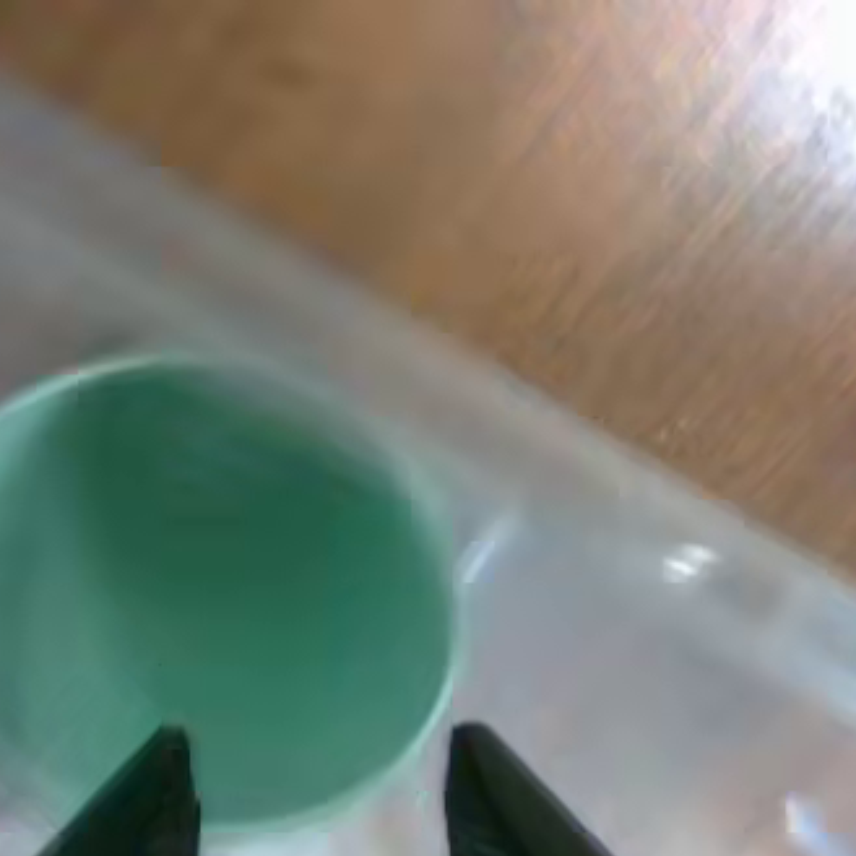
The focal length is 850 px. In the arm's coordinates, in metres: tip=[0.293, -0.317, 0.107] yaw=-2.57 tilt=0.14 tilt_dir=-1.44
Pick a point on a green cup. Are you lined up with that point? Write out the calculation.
Green cup: at (147, 469)
Where the gripper would land: (301, 475)
Offset right in the picture ≈ -0.034 m
Offset up in the picture ≈ 0.002 m
Picture right, in the arm's axes = (cos(yaw), sin(yaw)) = (cos(-2.57), sin(-2.57)) = (-0.841, -0.541)
Picture up, in the arm's axes = (-sin(yaw), cos(yaw)) = (0.541, -0.841)
Move = offset right × picture right + offset up × picture up = -0.034 × (-0.841, -0.541) + 0.002 × (0.541, -0.841) = (0.030, 0.017) m
Goal = tip + move = (0.293, -0.317) + (0.030, 0.017) = (0.323, -0.300) m
Length of the move = √(0.030² + 0.017²) = 0.034 m
Lined up (within 0.02 m)? 0.034 ≥ 0.02, so no
